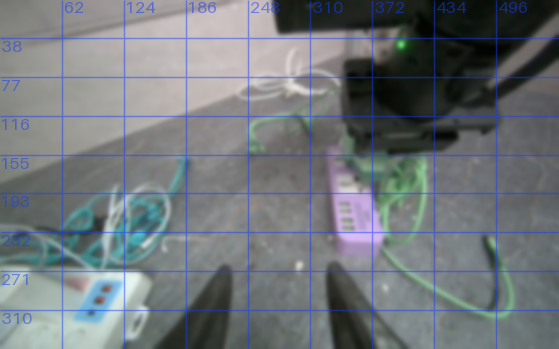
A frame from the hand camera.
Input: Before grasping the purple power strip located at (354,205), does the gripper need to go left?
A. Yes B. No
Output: B.
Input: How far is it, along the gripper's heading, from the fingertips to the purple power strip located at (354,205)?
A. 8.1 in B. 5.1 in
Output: B.
